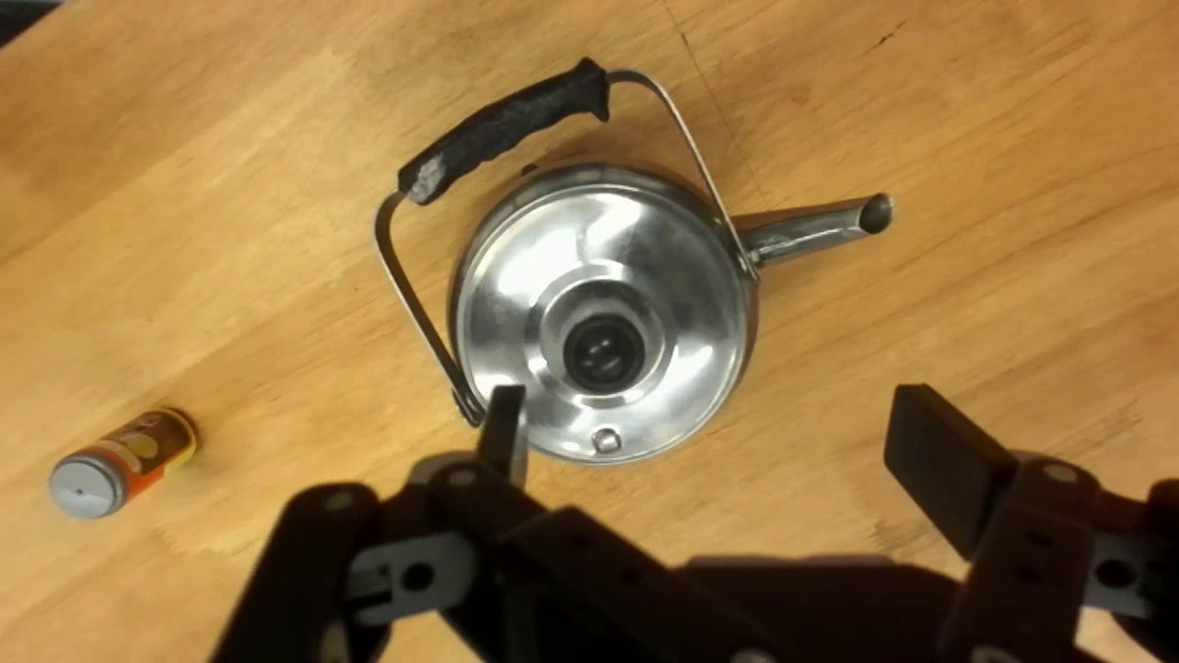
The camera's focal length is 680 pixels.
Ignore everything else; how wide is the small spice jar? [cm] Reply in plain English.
Something like 2.7 cm.

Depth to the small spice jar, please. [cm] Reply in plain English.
Somewhere near 27.0 cm.

